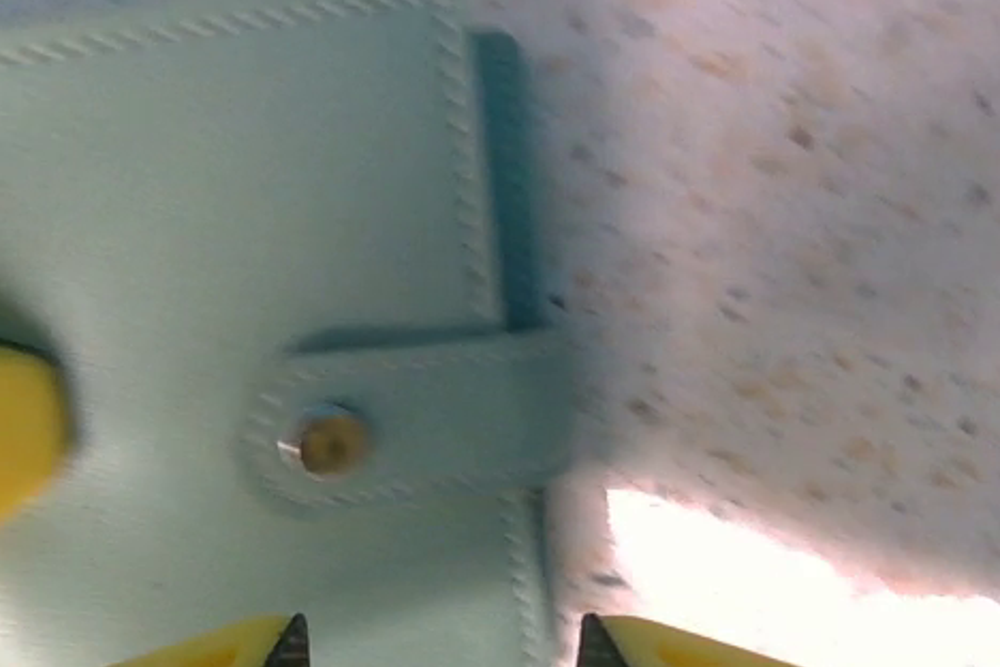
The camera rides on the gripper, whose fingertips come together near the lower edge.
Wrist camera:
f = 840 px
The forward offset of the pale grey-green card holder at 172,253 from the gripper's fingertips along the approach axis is 25 millimeters.
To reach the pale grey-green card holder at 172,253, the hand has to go left.
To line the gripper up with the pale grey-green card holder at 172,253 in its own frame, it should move 32 millimeters to the left and 39 millimeters up.
